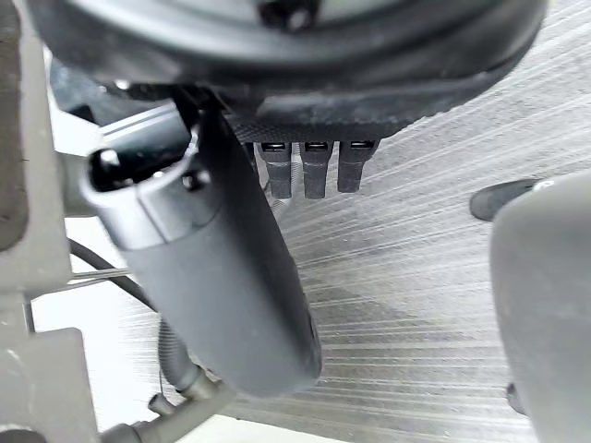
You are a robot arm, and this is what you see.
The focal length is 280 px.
[request] How far into the scene is the point at (x=22, y=164), counting from the camera (cm)?
[reply] Close to 23.0 cm.
[request] How far into the scene is the floor seen at (x=442, y=304), counting from the camera (cm)?
[reply] Close to 55.6 cm.
[request] How far into the scene is the point at (x=3, y=306), counting from the camera (cm)?
[reply] Close to 19.6 cm.
[request] How far into the scene is the point at (x=235, y=345), counting from the camera (cm)?
[reply] Close to 6.7 cm.
[request] How far into the scene is the point at (x=236, y=126), counting from the camera (cm)?
[reply] Close to 7.5 cm.
[request] How far into the scene is the point at (x=350, y=126), counting from the camera (cm)?
[reply] Close to 8.3 cm.
